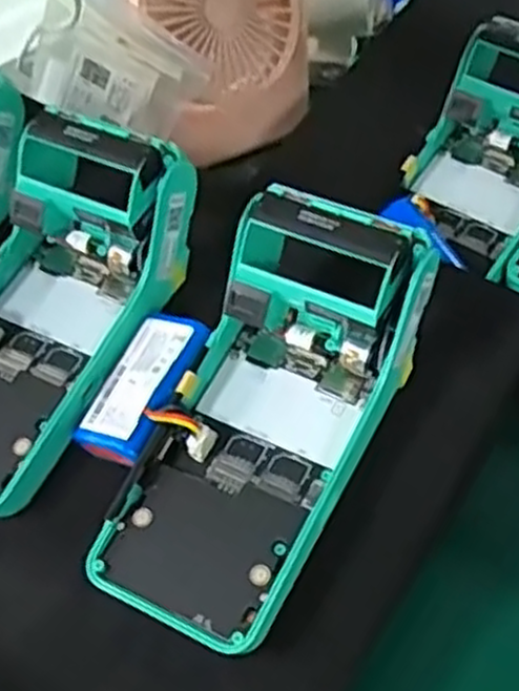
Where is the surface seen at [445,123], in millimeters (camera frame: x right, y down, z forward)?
(102, -121, 468)

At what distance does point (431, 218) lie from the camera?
0.438 m

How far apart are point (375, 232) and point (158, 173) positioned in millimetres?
101

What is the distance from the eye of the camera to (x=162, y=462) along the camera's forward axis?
329 mm

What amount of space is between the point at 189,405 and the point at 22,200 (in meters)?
0.125

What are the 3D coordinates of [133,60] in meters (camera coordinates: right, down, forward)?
(-0.070, -0.159, 0.482)

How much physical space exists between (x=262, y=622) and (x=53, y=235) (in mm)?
198

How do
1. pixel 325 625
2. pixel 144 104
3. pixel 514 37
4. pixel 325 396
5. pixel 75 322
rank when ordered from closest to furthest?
1. pixel 325 625
2. pixel 325 396
3. pixel 75 322
4. pixel 514 37
5. pixel 144 104

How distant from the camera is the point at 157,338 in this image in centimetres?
35.7

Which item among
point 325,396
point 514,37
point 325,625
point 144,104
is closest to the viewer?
point 325,625

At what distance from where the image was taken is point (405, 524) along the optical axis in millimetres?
322

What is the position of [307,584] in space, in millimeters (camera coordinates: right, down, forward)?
(18, 91, 310)

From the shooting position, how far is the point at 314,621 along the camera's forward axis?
12.11 inches

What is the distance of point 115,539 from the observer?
0.315m

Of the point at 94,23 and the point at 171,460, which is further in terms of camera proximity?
the point at 94,23

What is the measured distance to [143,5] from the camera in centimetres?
53.1

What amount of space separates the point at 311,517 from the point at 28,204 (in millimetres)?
193

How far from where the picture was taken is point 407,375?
1.151 ft

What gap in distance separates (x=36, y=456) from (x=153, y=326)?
0.075m

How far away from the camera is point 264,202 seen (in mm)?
323

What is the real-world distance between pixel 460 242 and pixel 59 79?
251 mm

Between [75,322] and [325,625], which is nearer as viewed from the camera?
[325,625]

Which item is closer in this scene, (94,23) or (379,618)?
(379,618)
